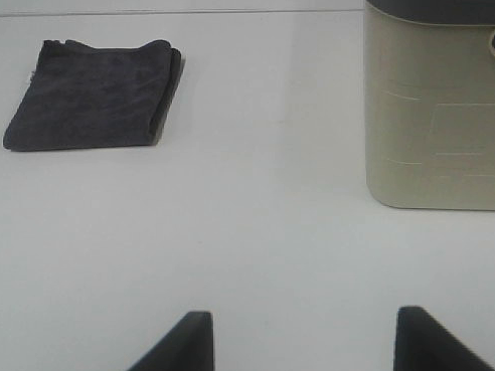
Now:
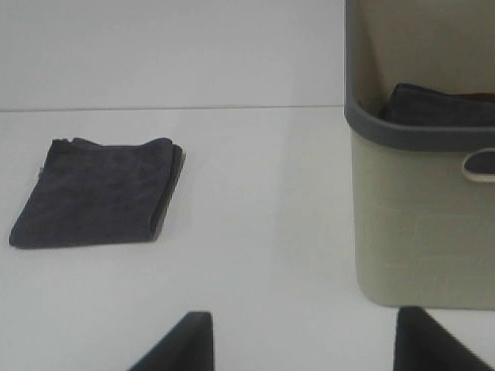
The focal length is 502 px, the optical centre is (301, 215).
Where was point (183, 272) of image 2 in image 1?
[185, 177]
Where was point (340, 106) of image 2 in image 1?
[350, 9]
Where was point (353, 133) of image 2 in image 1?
[367, 4]
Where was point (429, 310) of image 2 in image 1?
[441, 214]
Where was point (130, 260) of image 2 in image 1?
[130, 165]
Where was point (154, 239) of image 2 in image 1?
[154, 144]
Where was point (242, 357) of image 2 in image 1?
[248, 258]
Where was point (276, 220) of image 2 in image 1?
[281, 126]
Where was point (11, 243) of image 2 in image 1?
[5, 146]
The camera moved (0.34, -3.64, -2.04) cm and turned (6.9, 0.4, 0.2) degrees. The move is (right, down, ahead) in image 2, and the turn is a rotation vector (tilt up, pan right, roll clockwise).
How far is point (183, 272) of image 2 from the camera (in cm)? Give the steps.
Match in image 1: (185, 177)
Lens distortion: small
With the camera's turn undone = (185, 177) rotated by (-6.9, -0.4, -0.2) degrees = (181, 238)
Disparity in y = 238 − 272 = -34 px
Pixels from centre = 238 − 215 = 23 px
Depth = (focal length × move down − pixels from centre × move ahead) / disparity = (502 × (-3.64) − 23 × (-2.04)) / (-34) = (-1827.28 − (-46.92)) / (-34) = -1780.36 / (-34) = 52.4 cm
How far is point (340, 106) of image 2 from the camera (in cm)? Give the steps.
Match in image 1: (350, 9)
Lens distortion: small
With the camera's turn undone = (350, 9) rotated by (-6.9, -0.4, -0.2) degrees = (344, 77)
Disparity in y = 77 − 106 = -29 px
Pixels from centre = 77 − 215 = -138 px
Depth = (focal length × move down − pixels from centre × move ahead) / disparity = (502 × (-3.64) − (-138) × (-2.04)) / (-29) = (-1827.28 − 281.52) / (-29) = -2108.8 / (-29) = 72.7 cm
